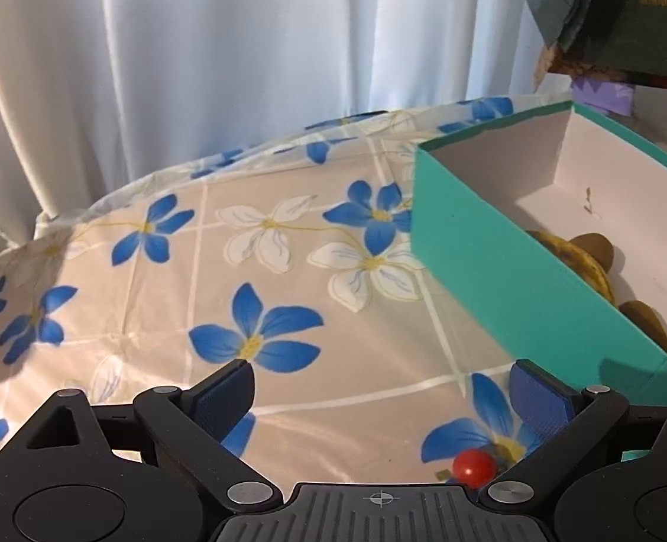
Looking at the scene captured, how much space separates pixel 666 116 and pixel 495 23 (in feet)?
1.013

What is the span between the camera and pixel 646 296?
0.334 m

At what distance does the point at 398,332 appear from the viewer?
34.0cm

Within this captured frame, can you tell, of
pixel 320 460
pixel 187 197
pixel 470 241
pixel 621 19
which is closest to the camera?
pixel 320 460

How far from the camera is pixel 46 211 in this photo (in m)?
0.494

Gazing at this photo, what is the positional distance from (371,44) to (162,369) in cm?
48.1

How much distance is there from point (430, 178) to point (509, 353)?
0.480ft

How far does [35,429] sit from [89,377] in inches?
11.83

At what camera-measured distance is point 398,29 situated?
53.2 centimetres

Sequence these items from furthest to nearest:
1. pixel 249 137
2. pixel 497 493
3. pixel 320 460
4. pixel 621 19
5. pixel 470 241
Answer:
pixel 249 137 → pixel 621 19 → pixel 470 241 → pixel 320 460 → pixel 497 493

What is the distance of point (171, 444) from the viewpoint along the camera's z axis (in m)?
0.074

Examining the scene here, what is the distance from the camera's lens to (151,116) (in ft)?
1.652

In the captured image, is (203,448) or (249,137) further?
(249,137)

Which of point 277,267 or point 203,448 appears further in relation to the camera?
point 277,267

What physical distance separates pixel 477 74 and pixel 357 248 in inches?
15.73

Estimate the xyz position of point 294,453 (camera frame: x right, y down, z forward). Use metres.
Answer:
(-0.028, 0.122, 0.280)

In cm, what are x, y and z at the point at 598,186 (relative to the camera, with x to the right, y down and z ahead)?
(27.5, -8.8, 39.8)

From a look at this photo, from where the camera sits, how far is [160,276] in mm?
406

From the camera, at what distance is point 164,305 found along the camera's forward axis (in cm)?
38.0

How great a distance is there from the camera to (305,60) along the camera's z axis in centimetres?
53.8

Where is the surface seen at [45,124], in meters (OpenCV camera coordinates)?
(-0.352, -0.170, 0.431)

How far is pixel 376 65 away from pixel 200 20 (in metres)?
0.255

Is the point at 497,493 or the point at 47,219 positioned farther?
the point at 47,219
